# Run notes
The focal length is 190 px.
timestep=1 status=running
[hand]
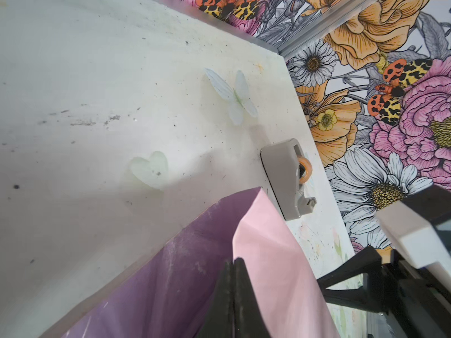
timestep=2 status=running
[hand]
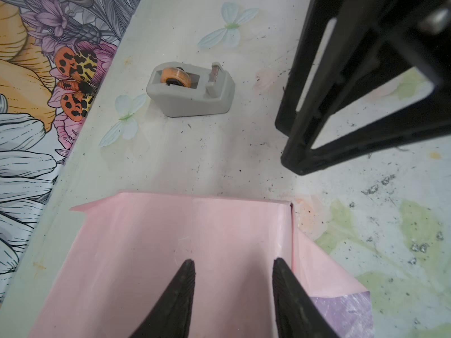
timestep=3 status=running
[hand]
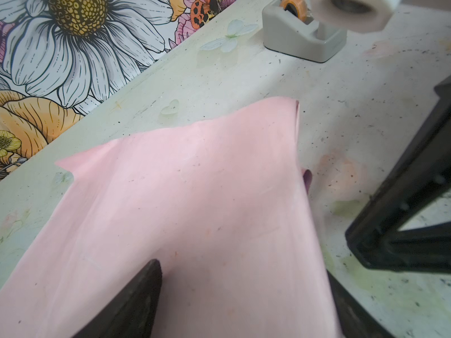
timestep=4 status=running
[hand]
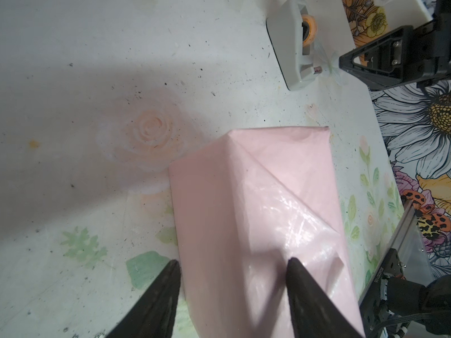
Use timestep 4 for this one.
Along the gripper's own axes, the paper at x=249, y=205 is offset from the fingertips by 7 mm right, 35 mm up and 5 mm forward.
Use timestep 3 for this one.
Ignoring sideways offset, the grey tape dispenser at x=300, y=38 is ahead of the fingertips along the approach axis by 235 mm.
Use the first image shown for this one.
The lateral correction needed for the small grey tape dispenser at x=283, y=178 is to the right.
